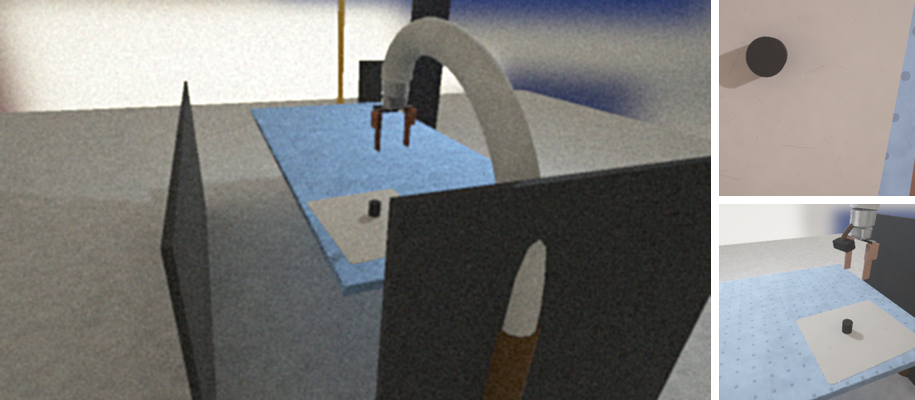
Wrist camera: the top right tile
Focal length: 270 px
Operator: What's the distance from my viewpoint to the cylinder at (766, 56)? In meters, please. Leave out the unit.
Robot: 0.246
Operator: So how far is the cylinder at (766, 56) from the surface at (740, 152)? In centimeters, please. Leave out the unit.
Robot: 12.5
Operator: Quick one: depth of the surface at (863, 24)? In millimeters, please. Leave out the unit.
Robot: 288
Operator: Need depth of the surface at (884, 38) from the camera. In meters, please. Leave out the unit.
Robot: 0.292
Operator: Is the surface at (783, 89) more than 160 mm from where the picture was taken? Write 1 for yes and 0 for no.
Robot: 1
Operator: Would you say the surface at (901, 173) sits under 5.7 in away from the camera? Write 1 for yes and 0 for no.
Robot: 0
